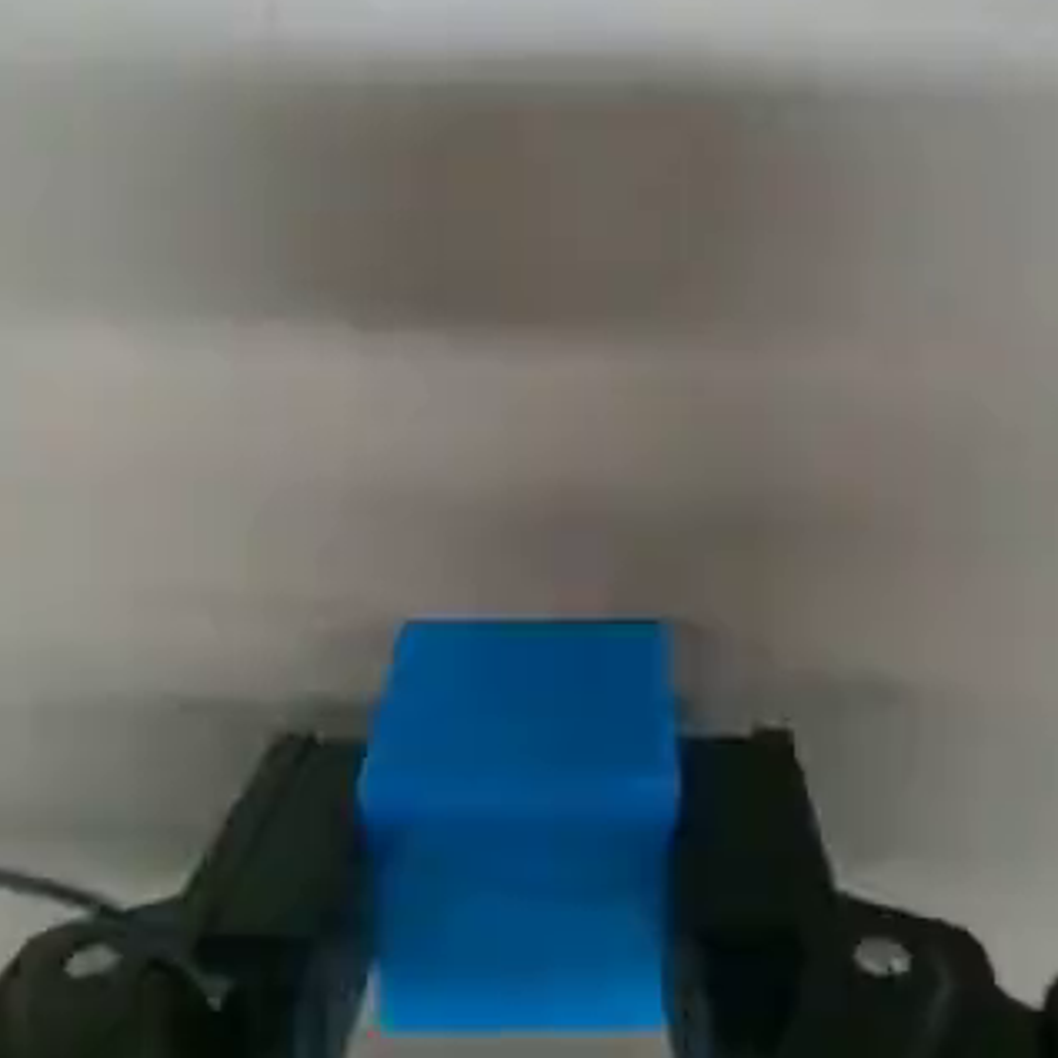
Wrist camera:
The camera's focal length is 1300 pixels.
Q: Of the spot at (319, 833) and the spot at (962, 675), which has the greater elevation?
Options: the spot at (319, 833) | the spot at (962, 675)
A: the spot at (319, 833)
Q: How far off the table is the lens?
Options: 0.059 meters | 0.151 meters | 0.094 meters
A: 0.151 meters
